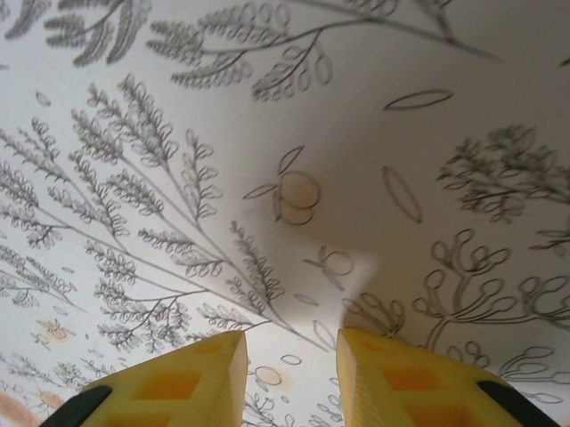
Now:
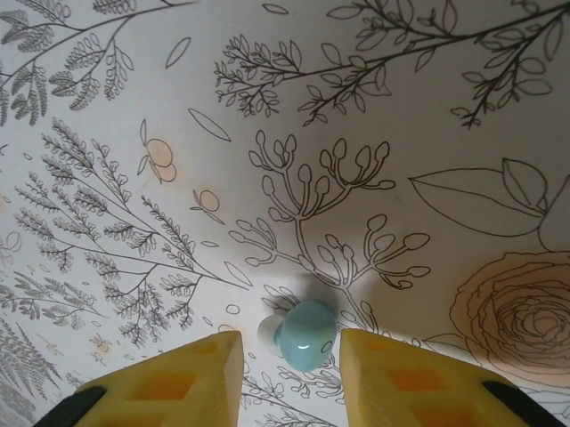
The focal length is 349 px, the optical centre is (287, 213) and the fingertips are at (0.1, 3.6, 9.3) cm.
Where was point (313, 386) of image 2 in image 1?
out of view
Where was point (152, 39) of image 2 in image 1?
[389, 65]
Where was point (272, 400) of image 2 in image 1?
out of view
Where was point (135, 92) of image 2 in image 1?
[309, 110]
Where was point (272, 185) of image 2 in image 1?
[441, 281]
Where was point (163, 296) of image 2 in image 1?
[194, 320]
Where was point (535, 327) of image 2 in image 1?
out of view
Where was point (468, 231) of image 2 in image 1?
out of view
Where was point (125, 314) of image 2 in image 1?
[117, 316]
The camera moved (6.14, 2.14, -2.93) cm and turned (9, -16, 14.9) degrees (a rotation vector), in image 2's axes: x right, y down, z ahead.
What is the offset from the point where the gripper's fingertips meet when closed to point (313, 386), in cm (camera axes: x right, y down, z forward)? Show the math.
Same point in image 1: out of view, so can't triangulate
Depth by eye ≈ 12.1 cm
Right of the camera = (x - centre x) * depth / focal length = (313 - 287) * 12.1 / 349 = 0.9 cm
Down from the camera = (y - centre y) * depth / focal length = (386 - 213) * 12.1 / 349 = 6.0 cm
Offset = (right, down, depth) - fingertips = (0.9, 6.0, 12.1) - (0.1, 3.6, 9.3) = (0.8, 2.4, 2.8) cm
Between the fingers? no
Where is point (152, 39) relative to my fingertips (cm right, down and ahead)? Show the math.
Same point in image 1: (389, 65)
Lens distortion: small
With the camera's turn undone = (389, 65) rotated by (-9, 16, -14.9) degrees = (457, 79)
Shift in x = 457 - 152 = 305 px
Pixels from centre = 457 - 287 = 170 px
Depth = (focal length * move right - pixels from centre * move ahead) / shift = (349 * 6.14 - 170 * (-2.93)) / 305 = (2142.86 - (-498.1)) / 305 = 2640.96 / 305 = 8.7 cm
Right of the camera = (x - centre x) * depth / focal length = (152 - 287) * 8.7 / 349 = -3.4 cm
Down from the camera = (y - centre y) * depth / focal length = (39 - 213) * 8.7 / 349 = -4.3 cm
Offset = (right, down, depth) - fingertips = (-3.4, -4.3, 8.7) - (0.1, 3.6, 9.3) = (-3.5, -7.9, -0.6) cm
Between the fingers? no
